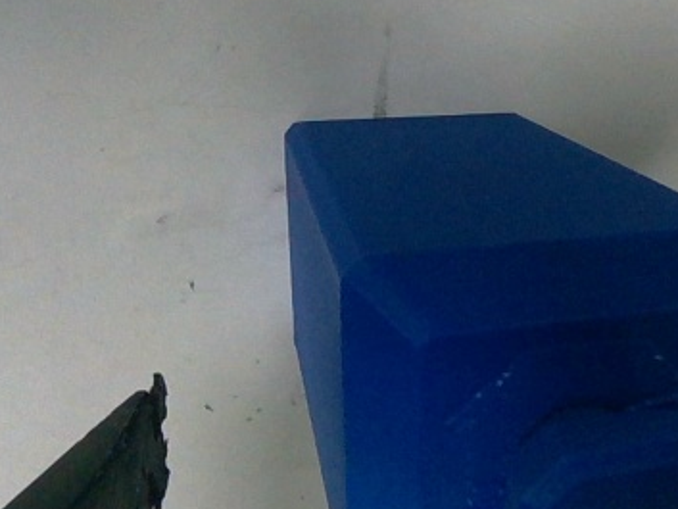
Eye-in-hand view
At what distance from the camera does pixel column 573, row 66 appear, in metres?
0.144 metres

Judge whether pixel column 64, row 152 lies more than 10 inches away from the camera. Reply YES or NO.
NO

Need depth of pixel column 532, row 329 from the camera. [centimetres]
7.2 centimetres

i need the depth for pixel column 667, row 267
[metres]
0.077 metres

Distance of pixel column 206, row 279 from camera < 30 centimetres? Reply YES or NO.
YES

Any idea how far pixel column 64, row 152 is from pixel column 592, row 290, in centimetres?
9.6 centimetres

